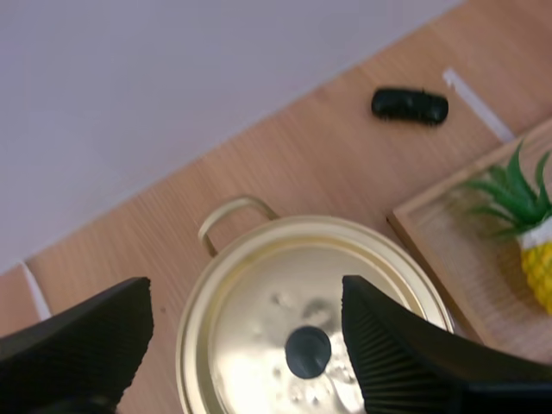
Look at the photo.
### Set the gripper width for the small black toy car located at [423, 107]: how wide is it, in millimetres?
about 26 mm

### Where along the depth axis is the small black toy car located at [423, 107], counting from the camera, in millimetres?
about 297 mm

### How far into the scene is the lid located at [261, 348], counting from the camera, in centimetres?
about 21.2 cm

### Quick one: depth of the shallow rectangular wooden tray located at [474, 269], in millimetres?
about 265 mm

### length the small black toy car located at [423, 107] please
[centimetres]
about 6.7 cm

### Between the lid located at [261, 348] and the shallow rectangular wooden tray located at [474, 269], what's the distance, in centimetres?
about 17.9 cm

